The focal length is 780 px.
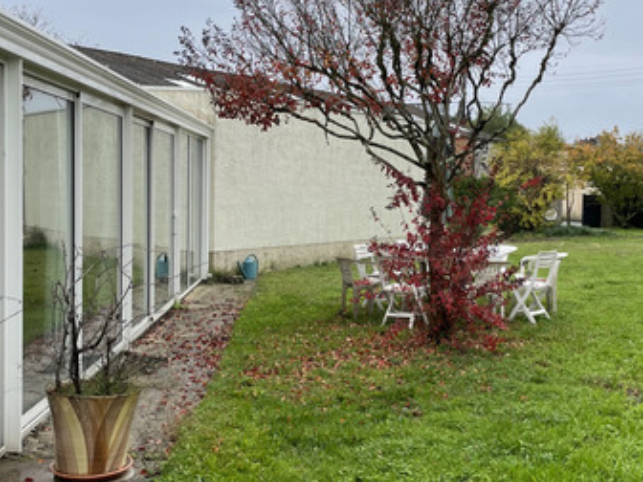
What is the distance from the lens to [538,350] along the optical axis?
775 cm

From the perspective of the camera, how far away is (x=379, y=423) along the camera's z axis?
210 inches

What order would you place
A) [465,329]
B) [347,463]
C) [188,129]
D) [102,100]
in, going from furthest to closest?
[188,129]
[465,329]
[102,100]
[347,463]

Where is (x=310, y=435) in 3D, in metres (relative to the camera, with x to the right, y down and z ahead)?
(-0.07, 1.27, 5.04)

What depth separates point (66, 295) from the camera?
5.15 meters

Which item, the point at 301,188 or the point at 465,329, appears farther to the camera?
the point at 301,188

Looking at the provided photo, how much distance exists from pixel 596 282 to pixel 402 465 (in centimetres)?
983

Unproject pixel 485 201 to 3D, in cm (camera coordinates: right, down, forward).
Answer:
(171, -41, 813)

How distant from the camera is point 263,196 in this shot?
14900mm

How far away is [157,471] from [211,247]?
9.29 m

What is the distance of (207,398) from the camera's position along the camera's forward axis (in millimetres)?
5998

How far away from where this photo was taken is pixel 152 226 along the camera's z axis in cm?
922

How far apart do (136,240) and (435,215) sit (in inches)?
127

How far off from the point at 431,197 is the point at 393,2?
6.85 feet

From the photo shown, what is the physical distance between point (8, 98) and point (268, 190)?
10443mm

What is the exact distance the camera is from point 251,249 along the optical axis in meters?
14.6

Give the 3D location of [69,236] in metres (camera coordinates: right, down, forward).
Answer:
(-1.89, -0.04, 5.86)

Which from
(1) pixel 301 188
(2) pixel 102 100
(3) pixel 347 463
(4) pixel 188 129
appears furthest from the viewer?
(1) pixel 301 188

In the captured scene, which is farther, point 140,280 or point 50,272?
point 140,280

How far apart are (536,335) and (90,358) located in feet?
15.8

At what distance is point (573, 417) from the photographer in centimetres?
532

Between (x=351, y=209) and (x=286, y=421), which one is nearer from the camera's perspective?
(x=286, y=421)

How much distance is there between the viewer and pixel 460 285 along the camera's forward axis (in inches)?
314
